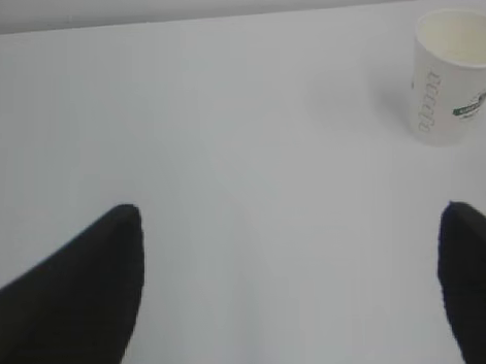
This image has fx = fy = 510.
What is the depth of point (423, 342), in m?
0.377
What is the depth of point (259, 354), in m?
0.370
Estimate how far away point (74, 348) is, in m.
0.080
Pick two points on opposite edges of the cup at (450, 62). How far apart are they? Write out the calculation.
Physical span: about 12.3 cm
Opposite edges: (415, 125), (479, 13)
Apparent span = sqrt((479 - 415)^2 + (125 - 13)^2) = 129 px
